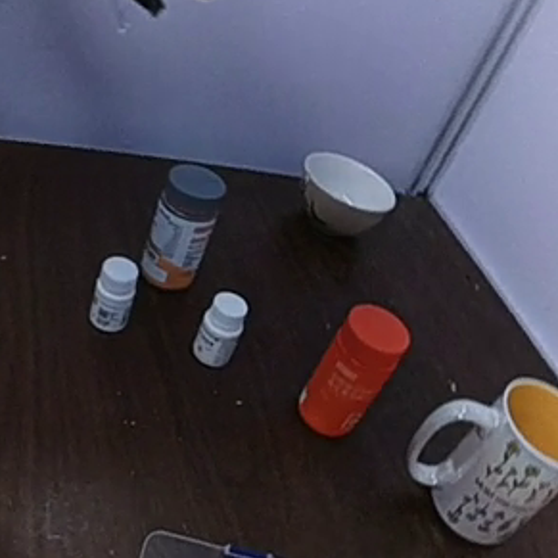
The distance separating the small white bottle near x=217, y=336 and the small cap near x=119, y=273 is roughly 0.093 meters.
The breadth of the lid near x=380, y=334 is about 0.051 meters.
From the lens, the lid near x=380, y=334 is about 0.487 meters away.
